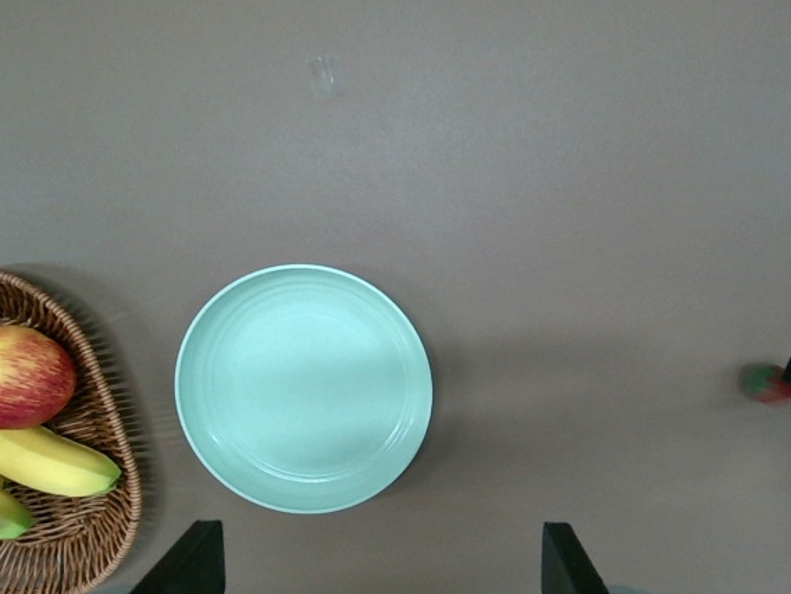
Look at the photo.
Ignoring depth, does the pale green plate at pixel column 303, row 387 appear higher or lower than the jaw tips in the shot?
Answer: The pale green plate at pixel column 303, row 387 is higher in the shot.
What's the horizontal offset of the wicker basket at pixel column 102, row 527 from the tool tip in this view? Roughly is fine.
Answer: Compared with the fingertips, the wicker basket at pixel column 102, row 527 sits off to the side by 25cm left.
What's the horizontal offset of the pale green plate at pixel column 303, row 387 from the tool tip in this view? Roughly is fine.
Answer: Compared with the fingertips, the pale green plate at pixel column 303, row 387 sits off to the side by 8cm left.
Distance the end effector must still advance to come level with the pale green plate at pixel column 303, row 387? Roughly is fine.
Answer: Along the gripper's pointing direction, the pale green plate at pixel column 303, row 387 lies ahead of the fingertips by 27cm.
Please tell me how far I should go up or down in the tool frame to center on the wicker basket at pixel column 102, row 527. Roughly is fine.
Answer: The gripper's vertical error to the wicker basket at pixel column 102, row 527, expressed in its own frame, is 13cm down.
